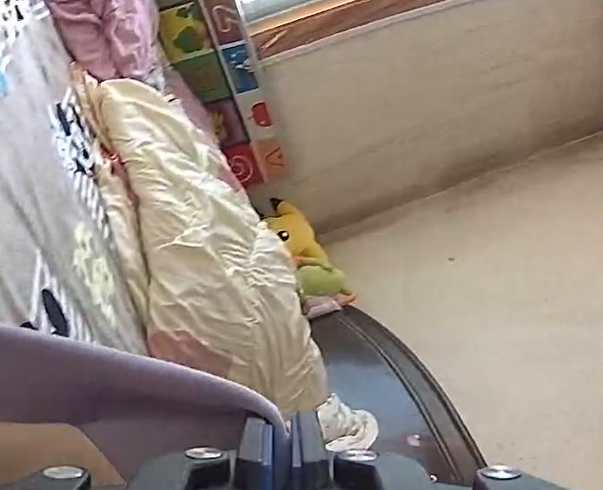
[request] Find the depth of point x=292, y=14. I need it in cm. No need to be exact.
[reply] It's roughly 195 centimetres from the lens.
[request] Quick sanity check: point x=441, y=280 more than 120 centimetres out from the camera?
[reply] Yes.
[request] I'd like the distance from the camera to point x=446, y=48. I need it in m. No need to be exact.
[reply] Roughly 2.09 metres from the viewpoint.
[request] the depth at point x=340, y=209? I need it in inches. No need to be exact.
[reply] It's about 93 inches away.
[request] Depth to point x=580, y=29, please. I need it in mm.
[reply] Around 2140 millimetres.
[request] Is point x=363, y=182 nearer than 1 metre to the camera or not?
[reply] No.
